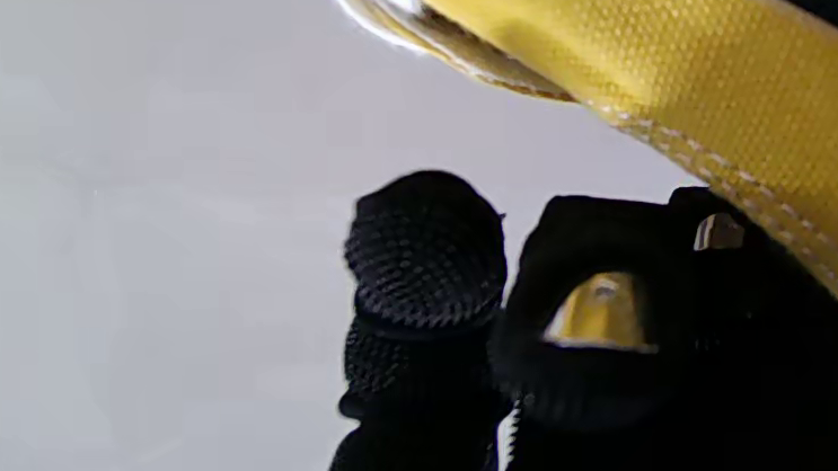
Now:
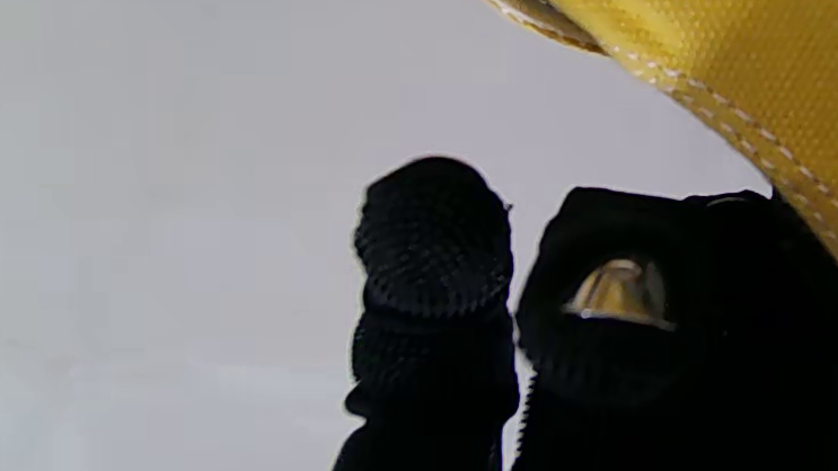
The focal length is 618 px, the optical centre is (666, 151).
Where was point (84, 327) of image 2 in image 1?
[95, 175]
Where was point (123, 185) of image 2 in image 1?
[111, 72]
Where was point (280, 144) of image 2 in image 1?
[218, 48]
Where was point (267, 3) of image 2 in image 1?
out of view
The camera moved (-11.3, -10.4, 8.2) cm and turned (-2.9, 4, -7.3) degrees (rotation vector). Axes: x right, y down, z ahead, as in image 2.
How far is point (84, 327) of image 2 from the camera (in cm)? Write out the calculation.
In image 1: (95, 175)
Lens distortion: too large to triangulate
Depth by eye ~ 21.3 cm
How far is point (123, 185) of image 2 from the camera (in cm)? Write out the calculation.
In image 1: (111, 72)
Lens distortion: too large to triangulate
Depth by eye ~ 20.6 cm
